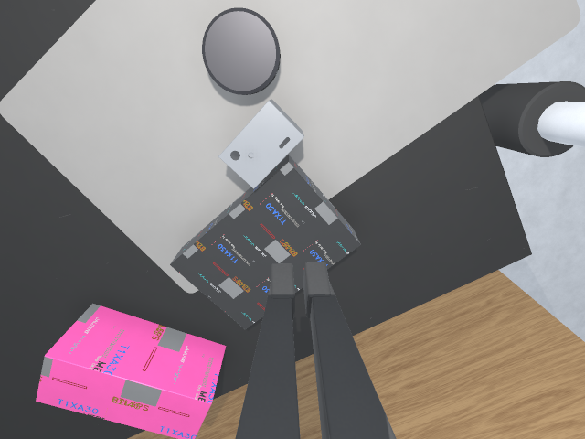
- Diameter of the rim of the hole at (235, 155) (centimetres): 1.1
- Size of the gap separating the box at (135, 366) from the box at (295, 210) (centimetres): 9.0
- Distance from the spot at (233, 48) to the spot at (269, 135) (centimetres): 10.2
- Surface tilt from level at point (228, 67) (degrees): 0
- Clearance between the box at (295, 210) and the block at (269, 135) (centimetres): 0.5
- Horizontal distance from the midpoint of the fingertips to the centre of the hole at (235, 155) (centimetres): 6.2
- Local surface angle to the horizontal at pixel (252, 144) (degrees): 0
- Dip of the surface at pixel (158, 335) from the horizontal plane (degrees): 90
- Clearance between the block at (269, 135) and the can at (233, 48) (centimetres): 1.4
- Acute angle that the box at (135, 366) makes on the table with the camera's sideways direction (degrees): 24
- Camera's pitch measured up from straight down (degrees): 22
